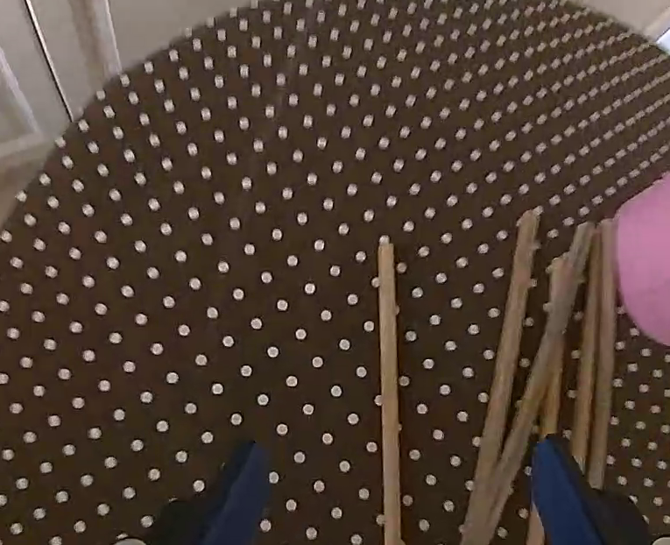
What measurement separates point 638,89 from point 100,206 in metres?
0.28

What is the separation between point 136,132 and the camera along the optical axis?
0.20m

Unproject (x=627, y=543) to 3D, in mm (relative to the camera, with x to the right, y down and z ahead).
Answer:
(47, 44, 71)

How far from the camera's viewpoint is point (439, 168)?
0.22 meters

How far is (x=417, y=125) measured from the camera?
22.5 cm

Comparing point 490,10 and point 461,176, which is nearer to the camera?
point 461,176

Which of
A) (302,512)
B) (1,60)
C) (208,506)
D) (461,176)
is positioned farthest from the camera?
(1,60)

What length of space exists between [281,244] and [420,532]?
0.12 metres

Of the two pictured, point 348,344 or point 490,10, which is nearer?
point 348,344

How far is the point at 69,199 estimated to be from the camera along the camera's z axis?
0.622 feet

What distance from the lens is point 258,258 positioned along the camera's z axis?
0.644ft

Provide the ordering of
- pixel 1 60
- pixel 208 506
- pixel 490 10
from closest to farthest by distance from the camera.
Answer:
1. pixel 208 506
2. pixel 490 10
3. pixel 1 60

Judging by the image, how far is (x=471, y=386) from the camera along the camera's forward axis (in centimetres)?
19.6

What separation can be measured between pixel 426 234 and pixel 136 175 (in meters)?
0.12

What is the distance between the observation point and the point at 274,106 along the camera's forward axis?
21.6cm

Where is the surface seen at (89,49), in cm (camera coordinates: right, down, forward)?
(-33.3, -29.8, 62.8)

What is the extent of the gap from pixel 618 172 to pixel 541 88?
58mm

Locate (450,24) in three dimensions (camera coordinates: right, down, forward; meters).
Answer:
(0.055, -0.126, 0.249)

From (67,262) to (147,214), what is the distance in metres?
0.04

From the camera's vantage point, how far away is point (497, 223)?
0.717 ft

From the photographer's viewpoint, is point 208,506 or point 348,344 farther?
point 348,344

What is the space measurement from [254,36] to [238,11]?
1.8 centimetres

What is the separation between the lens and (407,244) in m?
0.21
